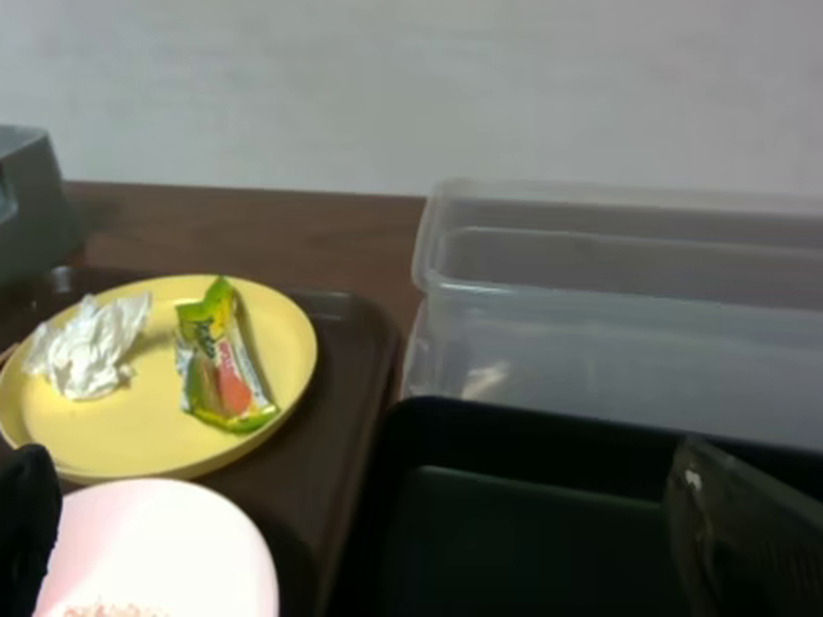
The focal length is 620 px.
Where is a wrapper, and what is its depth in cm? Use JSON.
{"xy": [219, 361], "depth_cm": 37.3}
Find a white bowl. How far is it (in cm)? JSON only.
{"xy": [156, 551], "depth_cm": 25.0}
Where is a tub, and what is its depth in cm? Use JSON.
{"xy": [698, 316], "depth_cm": 35.5}
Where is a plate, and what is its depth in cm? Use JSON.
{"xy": [130, 430], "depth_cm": 34.1}
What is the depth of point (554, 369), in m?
0.360
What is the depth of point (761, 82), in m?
0.511
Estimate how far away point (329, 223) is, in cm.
57.0
